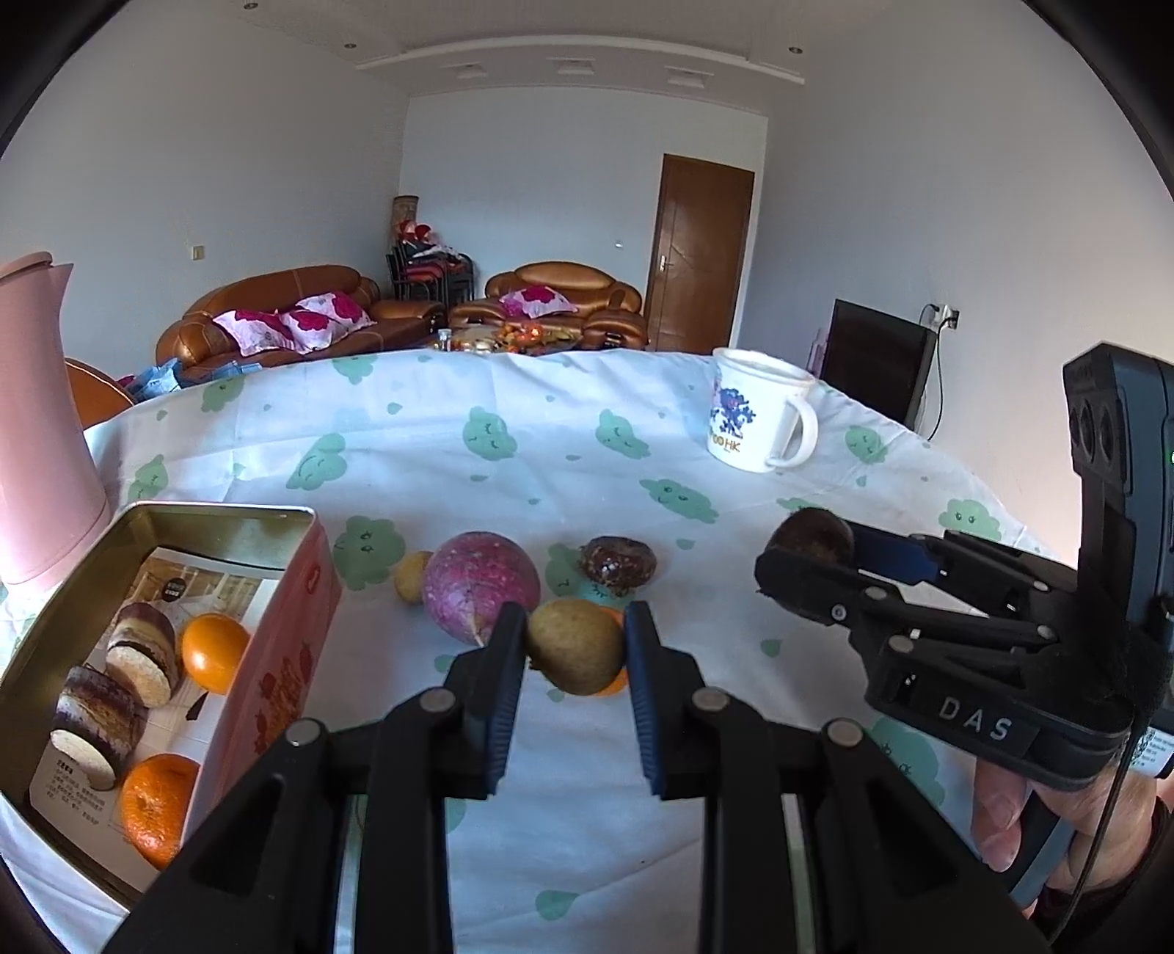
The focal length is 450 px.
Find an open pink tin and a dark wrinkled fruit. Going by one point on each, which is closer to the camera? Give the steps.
Open pink tin: at (294, 646), depth ≈ 14.9 cm
Dark wrinkled fruit: at (618, 563), depth ≈ 22.6 cm
Comparison: 14.9 < 22.6
Closer to the camera: open pink tin
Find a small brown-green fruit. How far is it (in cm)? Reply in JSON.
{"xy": [574, 644], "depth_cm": 10.5}
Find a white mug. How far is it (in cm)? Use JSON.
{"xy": [760, 419], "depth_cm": 36.1}
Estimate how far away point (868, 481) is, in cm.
36.8
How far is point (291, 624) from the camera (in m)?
0.15
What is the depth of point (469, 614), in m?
0.17
